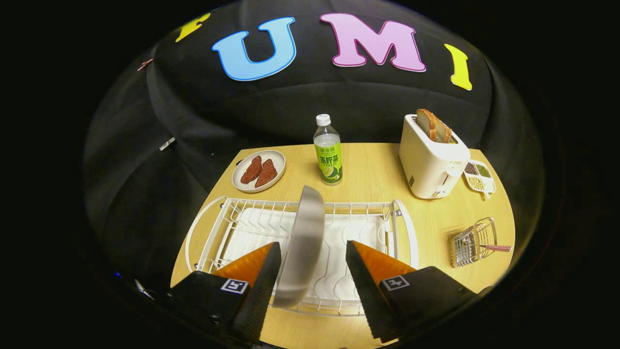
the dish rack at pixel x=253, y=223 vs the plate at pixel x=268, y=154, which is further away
The plate is deeper.

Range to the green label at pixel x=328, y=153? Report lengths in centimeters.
Roughly 35.0 centimeters from the viewpoint.

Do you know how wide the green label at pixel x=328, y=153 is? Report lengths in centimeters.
roughly 5.7 centimeters

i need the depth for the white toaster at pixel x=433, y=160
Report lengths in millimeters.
Looks like 253 millimeters.

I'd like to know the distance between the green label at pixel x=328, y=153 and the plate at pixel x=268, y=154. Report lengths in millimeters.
Roughly 306 millimeters.

